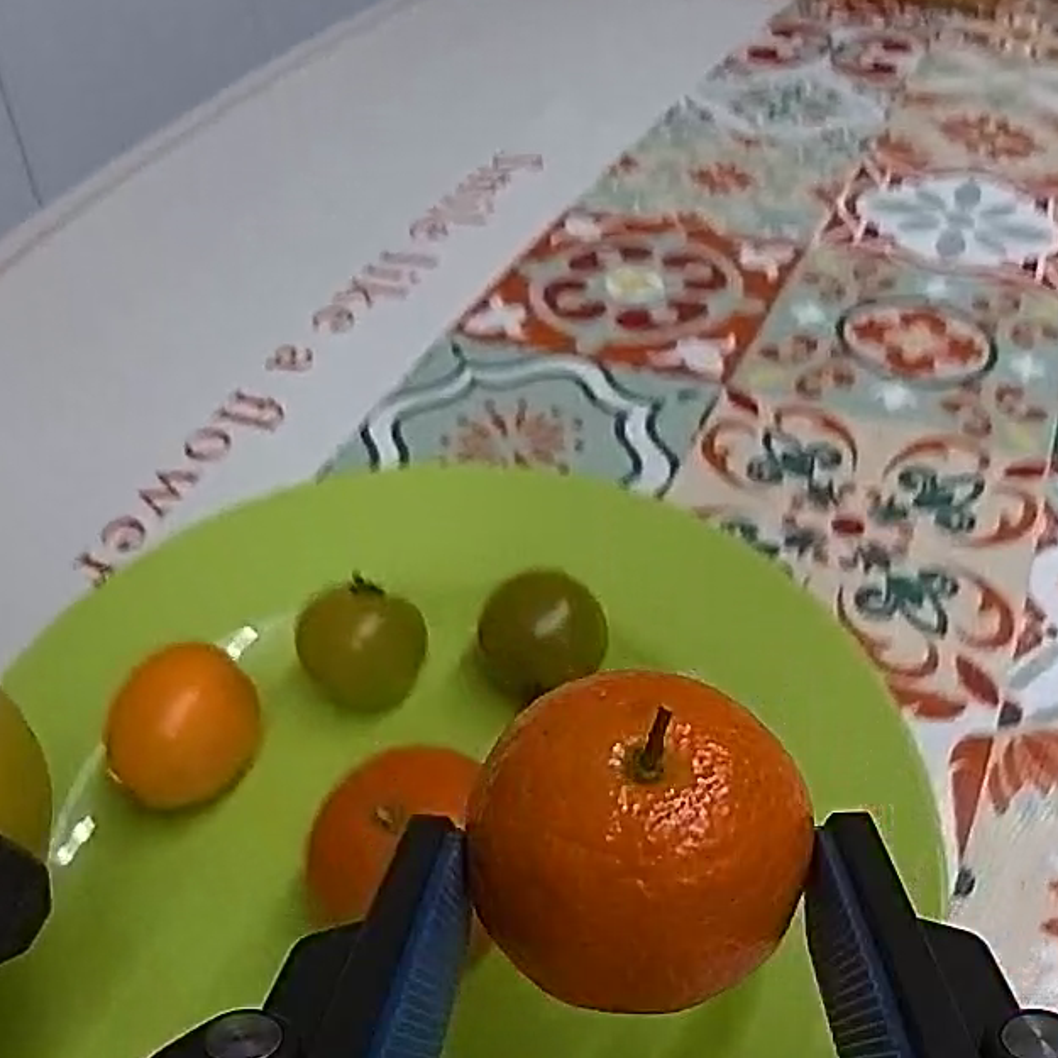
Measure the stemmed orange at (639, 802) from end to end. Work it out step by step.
Actual span ≈ 3.9 cm
Opposite edges: (639, 667), (639, 1014)
Span in the image = 1014 − 667 = 347 px
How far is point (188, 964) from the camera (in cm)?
18.9
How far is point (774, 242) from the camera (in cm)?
37.7
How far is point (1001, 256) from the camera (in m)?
0.365
